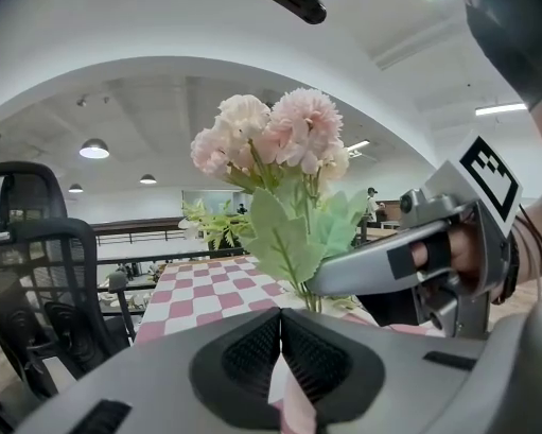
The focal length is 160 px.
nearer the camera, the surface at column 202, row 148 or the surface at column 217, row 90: surface at column 202, row 148
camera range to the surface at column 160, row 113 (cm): 270.2
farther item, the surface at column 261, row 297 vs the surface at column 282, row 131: surface at column 261, row 297
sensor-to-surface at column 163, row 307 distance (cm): 33.9
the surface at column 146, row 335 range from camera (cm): 22.6
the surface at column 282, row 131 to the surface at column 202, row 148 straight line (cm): 6.2
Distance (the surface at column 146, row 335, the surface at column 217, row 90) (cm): 346.8
